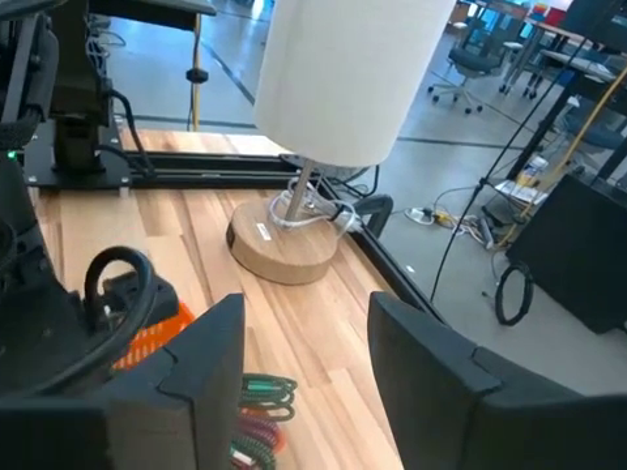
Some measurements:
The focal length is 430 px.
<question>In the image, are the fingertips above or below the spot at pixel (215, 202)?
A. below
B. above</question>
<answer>A</answer>
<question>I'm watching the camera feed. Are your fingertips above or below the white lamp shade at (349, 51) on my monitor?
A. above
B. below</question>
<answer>B</answer>
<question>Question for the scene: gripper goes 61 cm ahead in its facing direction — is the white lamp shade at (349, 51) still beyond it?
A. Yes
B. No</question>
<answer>B</answer>
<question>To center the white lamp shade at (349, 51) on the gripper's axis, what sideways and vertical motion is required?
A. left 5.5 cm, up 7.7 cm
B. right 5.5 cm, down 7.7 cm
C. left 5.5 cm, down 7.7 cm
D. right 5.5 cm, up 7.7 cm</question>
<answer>D</answer>
